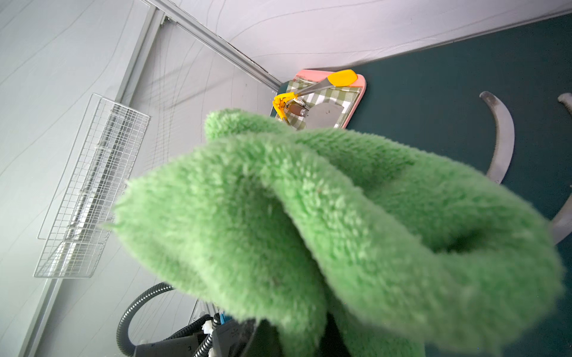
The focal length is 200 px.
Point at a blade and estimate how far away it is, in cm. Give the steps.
Location: (503, 119)
Edges: (495, 96), (502, 179)
Apparent size = sqrt((502 - 495)^2 + (179 - 96)^2) = 83 px
True size ≈ 10.5 cm
Distance from the camera = focal length * true size / apparent size = 200 * 10.5 / 83 = 25.3 cm
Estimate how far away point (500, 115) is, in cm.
24.9
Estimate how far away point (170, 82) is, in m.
0.587
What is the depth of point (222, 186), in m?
0.054
